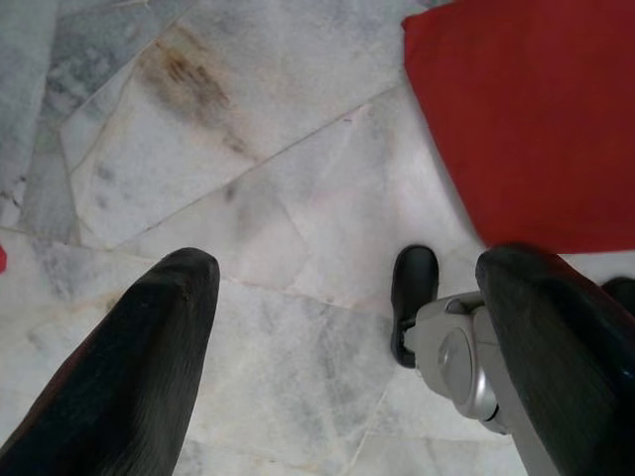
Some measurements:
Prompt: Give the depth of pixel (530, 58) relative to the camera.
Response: Its depth is about 39.8 cm.

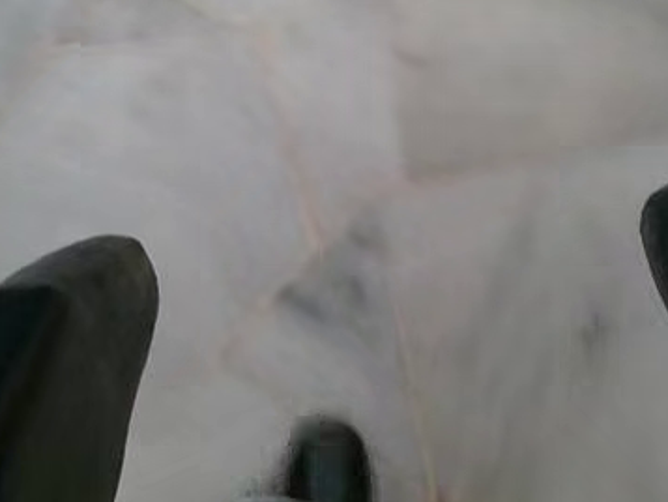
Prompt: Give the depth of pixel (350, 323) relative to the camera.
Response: Its depth is about 64.8 cm.

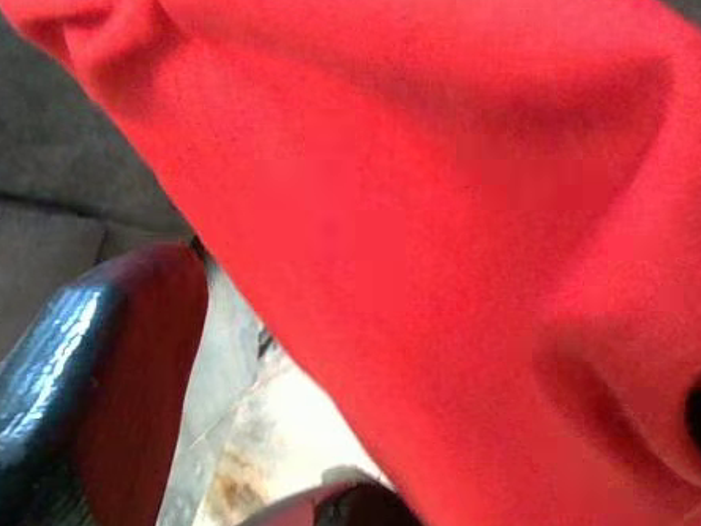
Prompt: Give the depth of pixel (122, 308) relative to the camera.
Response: Its depth is about 7.0 cm.

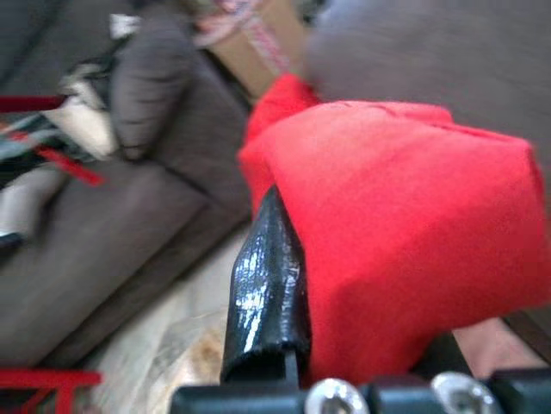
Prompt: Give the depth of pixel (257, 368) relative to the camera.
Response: Its depth is about 6.7 cm.

